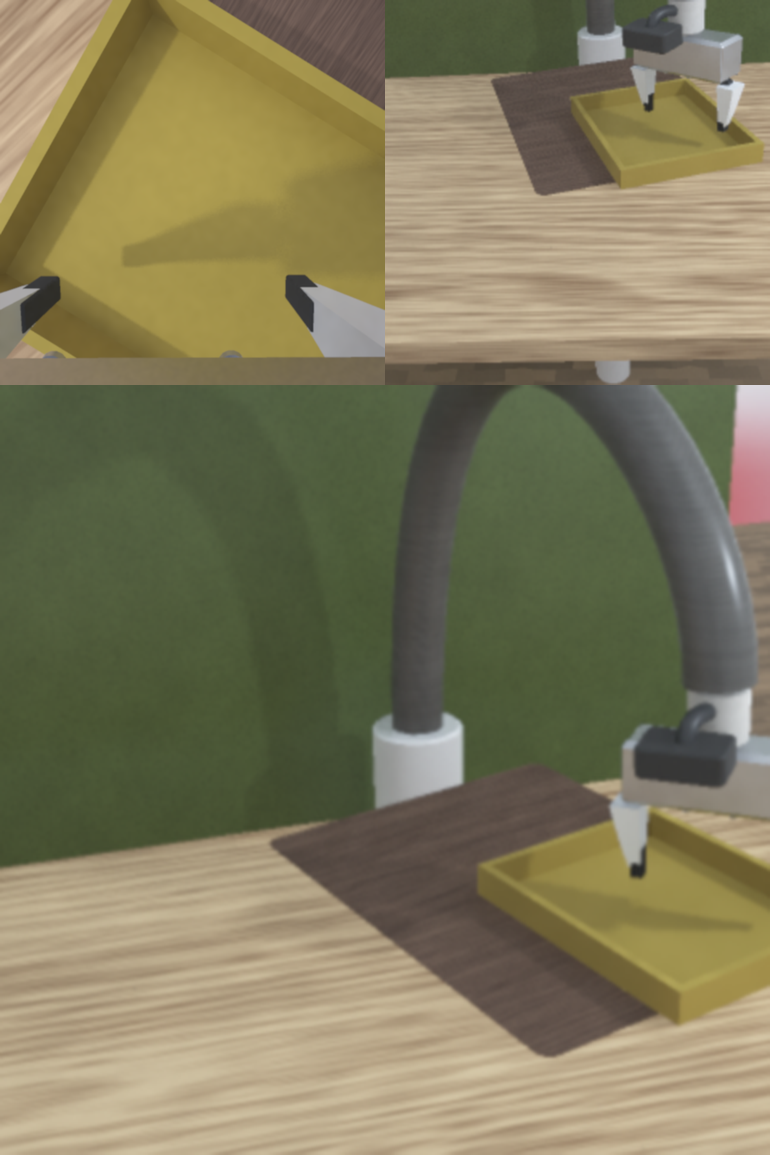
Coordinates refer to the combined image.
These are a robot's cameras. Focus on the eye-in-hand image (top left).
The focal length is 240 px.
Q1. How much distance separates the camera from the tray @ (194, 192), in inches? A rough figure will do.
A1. That's 5 inches.

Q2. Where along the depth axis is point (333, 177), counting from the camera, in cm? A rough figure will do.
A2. Roughly 13 centimetres from the viewpoint.

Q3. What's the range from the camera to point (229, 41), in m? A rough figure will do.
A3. The camera is 0.11 metres from point (229, 41).

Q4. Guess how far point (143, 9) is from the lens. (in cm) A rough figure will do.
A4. That's 12 centimetres.

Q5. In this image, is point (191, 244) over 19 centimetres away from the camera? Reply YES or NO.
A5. NO

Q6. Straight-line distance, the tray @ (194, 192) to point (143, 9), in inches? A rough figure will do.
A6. It's about 4 inches.

